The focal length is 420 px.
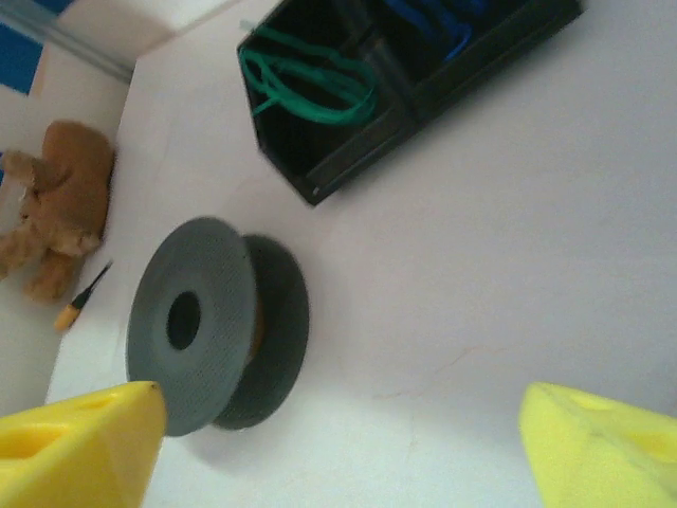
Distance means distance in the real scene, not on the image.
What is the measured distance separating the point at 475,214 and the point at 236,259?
19.5cm

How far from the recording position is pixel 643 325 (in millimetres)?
226

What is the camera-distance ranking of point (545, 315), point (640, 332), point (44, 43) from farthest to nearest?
point (44, 43) → point (545, 315) → point (640, 332)

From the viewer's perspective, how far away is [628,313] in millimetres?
231

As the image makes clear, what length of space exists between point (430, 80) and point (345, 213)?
0.435ft

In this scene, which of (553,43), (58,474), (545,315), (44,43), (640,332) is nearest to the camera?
(58,474)

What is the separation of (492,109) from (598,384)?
20.1cm

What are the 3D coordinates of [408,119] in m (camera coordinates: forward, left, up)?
(0.315, -0.055, 0.102)

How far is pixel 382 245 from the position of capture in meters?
0.345

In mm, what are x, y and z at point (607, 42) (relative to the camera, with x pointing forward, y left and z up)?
(271, -179, 139)

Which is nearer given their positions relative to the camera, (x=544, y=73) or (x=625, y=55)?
(x=625, y=55)

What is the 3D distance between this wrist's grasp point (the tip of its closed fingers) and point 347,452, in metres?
0.256

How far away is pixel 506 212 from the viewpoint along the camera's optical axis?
287mm

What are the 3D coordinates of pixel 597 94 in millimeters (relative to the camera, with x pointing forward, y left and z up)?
(268, -170, 104)

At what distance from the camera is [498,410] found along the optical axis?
26.1cm

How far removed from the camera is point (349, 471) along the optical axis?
315 millimetres

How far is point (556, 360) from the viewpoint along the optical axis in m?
0.248

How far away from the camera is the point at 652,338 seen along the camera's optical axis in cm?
22.3

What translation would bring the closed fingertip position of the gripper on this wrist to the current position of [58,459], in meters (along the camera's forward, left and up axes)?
(-0.032, 0.043, 0.003)

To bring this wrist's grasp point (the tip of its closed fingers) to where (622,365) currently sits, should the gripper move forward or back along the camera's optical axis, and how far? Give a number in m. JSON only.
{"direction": "forward", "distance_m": 0.134}

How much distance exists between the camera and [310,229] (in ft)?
1.313

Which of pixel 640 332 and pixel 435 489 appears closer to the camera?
pixel 640 332

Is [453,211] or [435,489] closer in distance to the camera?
[435,489]

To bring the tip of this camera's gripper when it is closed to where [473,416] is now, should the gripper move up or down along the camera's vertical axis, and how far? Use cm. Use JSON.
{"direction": "down", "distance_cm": 7.2}

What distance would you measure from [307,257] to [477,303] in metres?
0.168

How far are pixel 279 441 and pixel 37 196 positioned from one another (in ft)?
1.810

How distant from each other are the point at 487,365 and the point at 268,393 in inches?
8.00
